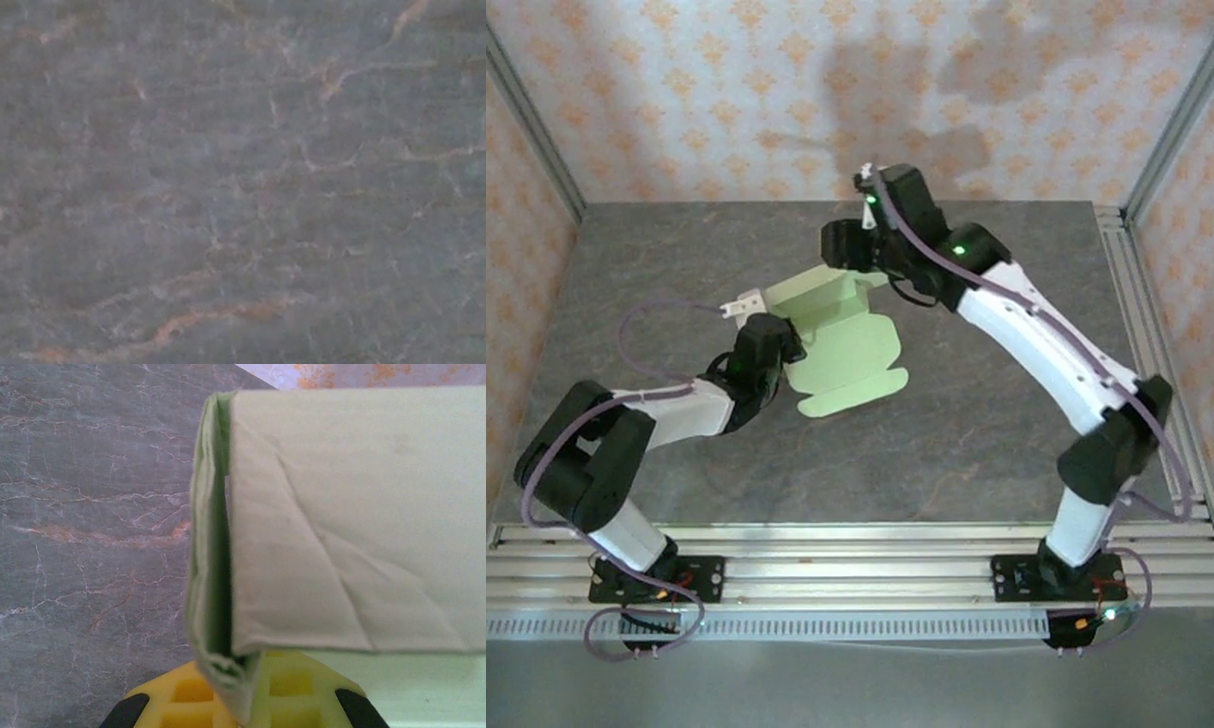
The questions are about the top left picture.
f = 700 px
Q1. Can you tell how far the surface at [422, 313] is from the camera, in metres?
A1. roughly 0.412 m

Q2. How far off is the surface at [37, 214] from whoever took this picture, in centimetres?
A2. roughly 49.5 cm

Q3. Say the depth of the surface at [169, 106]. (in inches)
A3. roughly 20.5 in

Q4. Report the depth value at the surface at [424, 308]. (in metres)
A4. roughly 0.413 m

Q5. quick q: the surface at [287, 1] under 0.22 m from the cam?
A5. no

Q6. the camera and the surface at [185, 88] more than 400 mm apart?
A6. yes

